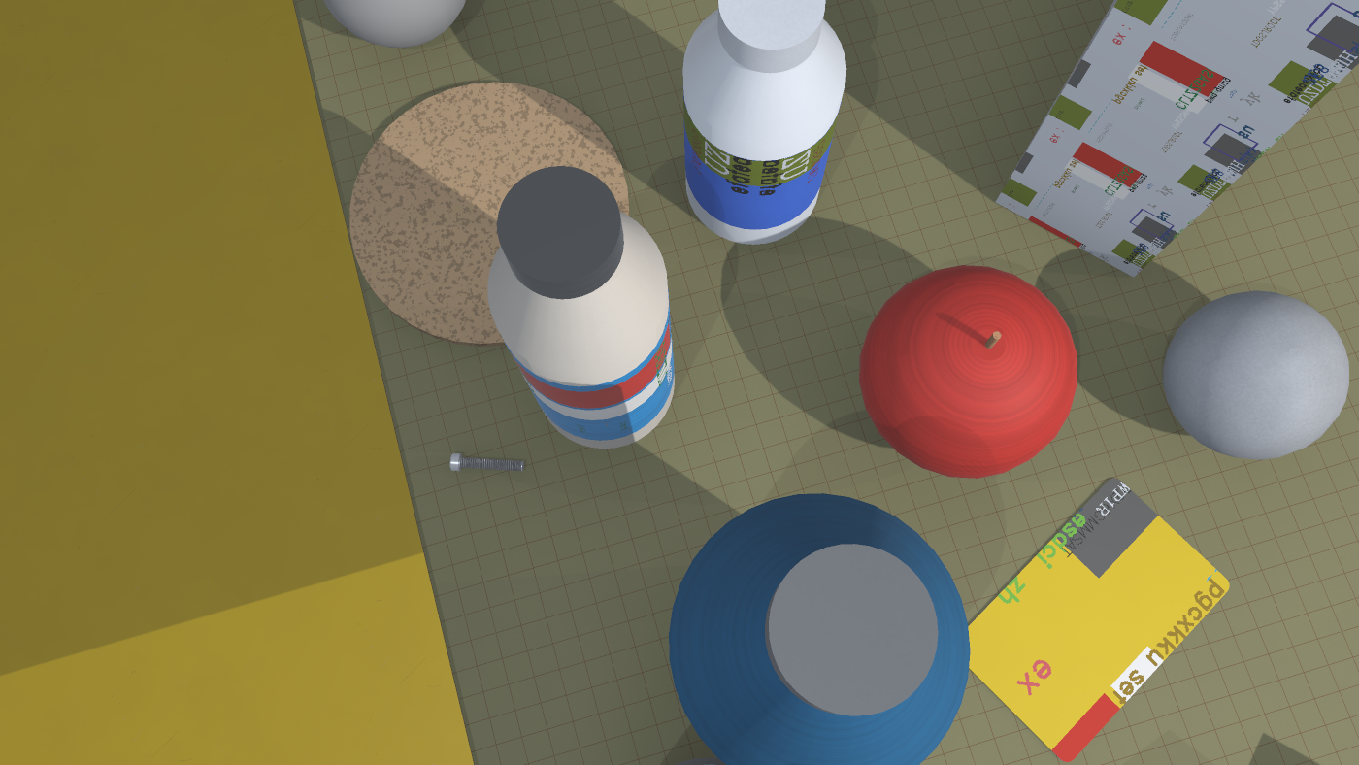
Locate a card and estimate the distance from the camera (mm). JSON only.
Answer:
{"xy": [1091, 618], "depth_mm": 415}

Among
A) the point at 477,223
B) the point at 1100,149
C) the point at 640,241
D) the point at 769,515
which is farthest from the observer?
the point at 477,223

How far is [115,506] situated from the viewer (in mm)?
1104

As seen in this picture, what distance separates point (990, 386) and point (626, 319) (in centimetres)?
12.2

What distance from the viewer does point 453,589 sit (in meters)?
0.422

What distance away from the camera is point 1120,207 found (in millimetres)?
409

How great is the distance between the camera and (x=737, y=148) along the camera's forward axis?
37.5cm

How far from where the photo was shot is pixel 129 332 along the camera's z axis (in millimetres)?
1145

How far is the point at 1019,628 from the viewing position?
0.415 meters

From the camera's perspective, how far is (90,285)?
115.7 cm

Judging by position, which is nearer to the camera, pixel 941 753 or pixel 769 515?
pixel 769 515

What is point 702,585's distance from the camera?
10.58 inches

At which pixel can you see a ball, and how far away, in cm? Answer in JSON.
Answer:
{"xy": [1256, 375], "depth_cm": 38.1}

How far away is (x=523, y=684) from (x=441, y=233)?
0.548ft

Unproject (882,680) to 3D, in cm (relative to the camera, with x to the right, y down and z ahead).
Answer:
(3.6, 5.2, 21.2)

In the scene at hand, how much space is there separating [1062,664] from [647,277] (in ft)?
0.675

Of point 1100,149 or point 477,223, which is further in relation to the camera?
point 477,223

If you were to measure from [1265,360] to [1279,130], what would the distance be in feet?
0.269

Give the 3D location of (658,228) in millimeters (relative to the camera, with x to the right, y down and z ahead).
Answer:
(-8, -58, 454)
